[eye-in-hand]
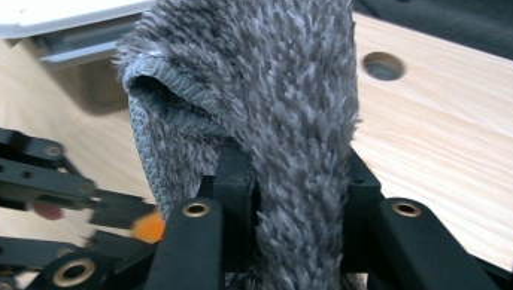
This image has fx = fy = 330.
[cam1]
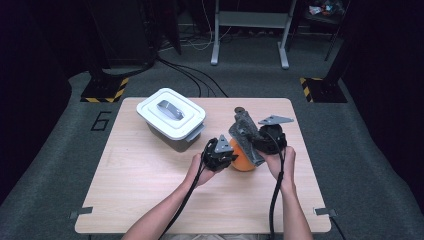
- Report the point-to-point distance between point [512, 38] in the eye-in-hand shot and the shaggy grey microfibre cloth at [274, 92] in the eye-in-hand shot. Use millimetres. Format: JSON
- {"estimate_mm": 1797}
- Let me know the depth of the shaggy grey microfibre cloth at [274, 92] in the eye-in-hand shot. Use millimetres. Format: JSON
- {"estimate_mm": 72}
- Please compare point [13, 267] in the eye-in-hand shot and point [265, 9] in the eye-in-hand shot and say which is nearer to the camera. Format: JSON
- {"estimate": "point [265, 9] in the eye-in-hand shot"}
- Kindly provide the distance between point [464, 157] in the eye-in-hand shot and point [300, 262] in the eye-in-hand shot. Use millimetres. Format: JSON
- {"estimate_mm": 302}
